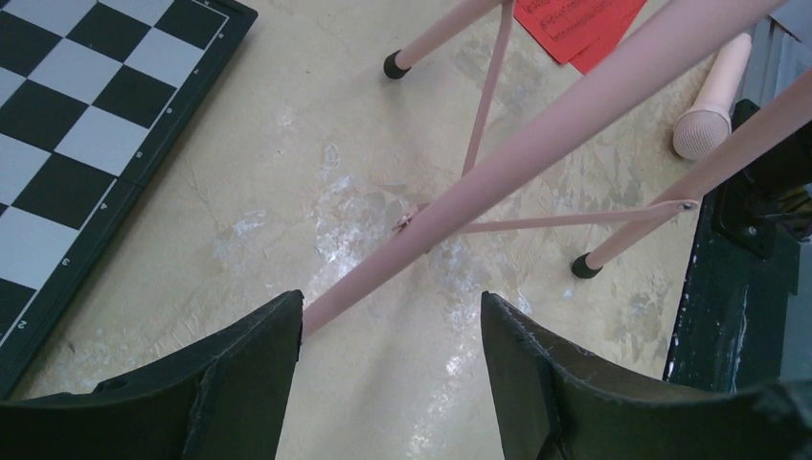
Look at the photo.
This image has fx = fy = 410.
<question>How far past the fingertips, in the pointing direction, is the black-and-white chessboard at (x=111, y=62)? Give it in inches.</question>
<answer>Roughly 6.9 inches ahead of the tips.</answer>
<question>The black-and-white chessboard, left or right of the fingertips, and how much? Give it in inches.</question>
<answer>Around 7.3 inches left.</answer>
